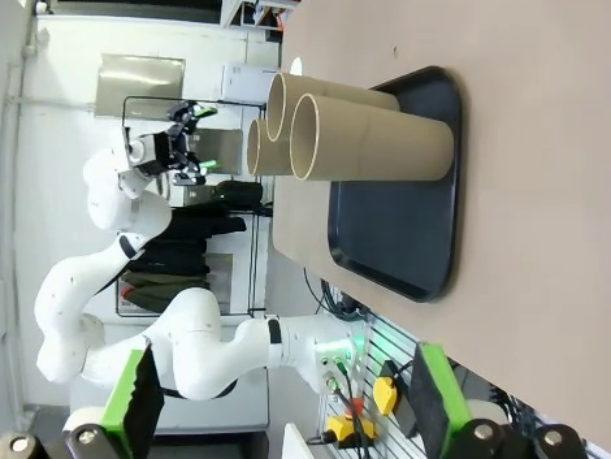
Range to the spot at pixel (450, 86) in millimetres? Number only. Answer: 472
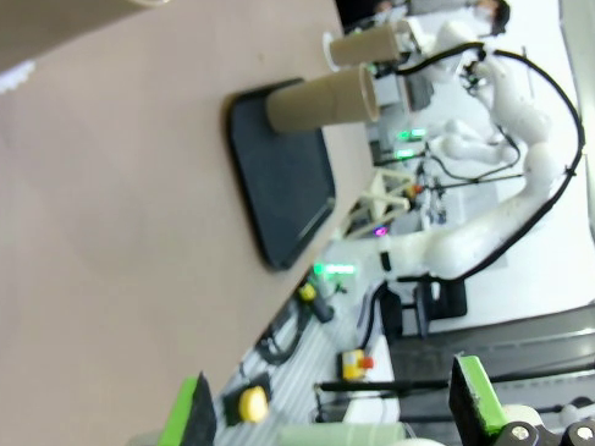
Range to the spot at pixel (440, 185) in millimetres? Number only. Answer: 2812
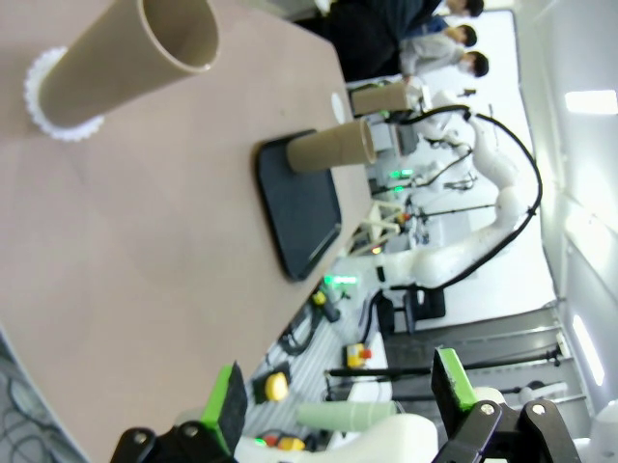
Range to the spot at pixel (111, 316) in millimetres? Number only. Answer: 294
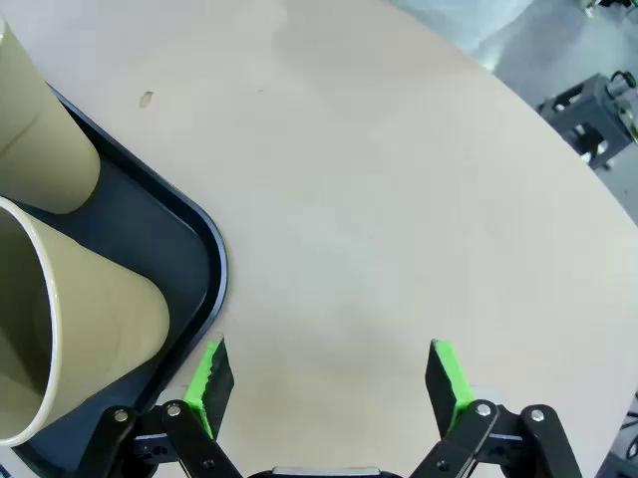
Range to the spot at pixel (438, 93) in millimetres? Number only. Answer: 295
